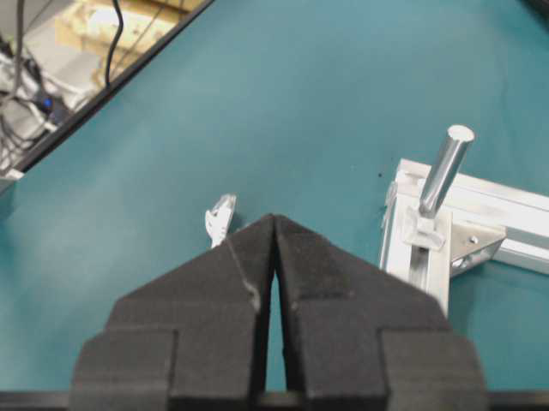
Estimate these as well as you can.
Does point [249, 54] appear deeper in the image than point [240, 146]? (Y/N)
Y
Does point [109, 183] appear deeper in the image than point [451, 56]? (Y/N)
N
Does point [193, 246] appear deeper in the image than point [382, 89]? (Y/N)
N
Measure how far point [109, 183] and point [249, 54] are from each other.
15.7 cm
